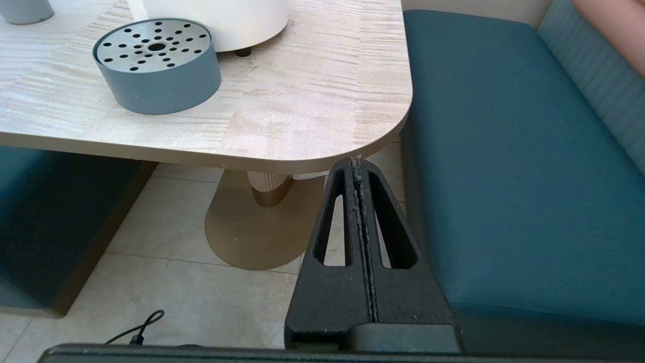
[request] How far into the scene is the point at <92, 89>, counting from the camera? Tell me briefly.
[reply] It's about 37.7 centimeters away.
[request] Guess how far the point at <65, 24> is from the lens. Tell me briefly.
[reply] Maybe 48.3 centimeters.
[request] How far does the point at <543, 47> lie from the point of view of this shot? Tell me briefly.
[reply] Somewhere near 101.9 centimeters.
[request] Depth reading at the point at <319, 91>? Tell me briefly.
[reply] Roughly 37.6 centimeters from the viewpoint.
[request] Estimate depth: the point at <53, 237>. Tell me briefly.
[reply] It's roughly 77.6 centimeters from the lens.
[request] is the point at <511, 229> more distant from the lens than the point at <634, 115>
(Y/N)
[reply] N
